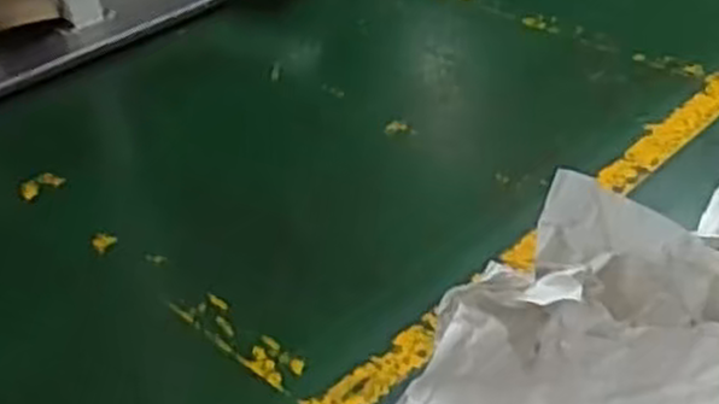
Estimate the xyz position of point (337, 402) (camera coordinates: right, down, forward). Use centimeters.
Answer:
(-1.5, 14.1, 66.8)

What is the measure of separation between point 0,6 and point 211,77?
0.272 m

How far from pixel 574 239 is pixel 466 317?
0.085 m

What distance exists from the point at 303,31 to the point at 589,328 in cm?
75.4

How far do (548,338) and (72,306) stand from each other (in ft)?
2.014

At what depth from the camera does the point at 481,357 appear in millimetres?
502

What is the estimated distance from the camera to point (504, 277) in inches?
20.09

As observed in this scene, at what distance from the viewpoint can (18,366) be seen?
0.913m

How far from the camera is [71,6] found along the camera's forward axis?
3.652 ft

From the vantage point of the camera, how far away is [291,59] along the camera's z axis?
1.190m

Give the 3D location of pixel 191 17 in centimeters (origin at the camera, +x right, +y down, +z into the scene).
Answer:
(-20.8, -23.1, 116.5)

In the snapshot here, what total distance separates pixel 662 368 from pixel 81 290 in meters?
0.677

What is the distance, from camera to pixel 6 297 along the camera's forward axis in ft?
3.099

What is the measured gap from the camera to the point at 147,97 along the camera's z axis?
45.23 inches

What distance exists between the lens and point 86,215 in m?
1.118

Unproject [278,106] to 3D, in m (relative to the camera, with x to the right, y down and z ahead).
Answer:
(-0.105, -0.125, 1.217)

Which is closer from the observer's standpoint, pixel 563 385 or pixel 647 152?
pixel 563 385

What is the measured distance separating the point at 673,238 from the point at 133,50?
31.03 inches

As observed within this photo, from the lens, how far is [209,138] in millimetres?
1193
